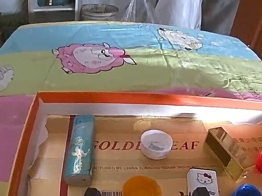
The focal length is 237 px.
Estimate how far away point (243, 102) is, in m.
0.264
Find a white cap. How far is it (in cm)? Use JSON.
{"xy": [156, 143], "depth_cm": 22.1}
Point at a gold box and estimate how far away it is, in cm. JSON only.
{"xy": [227, 147], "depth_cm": 22.2}
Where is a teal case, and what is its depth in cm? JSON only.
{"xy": [78, 155], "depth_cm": 19.3}
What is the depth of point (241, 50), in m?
0.485
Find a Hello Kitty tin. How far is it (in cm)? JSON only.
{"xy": [204, 178], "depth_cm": 19.6}
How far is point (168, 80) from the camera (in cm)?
33.2
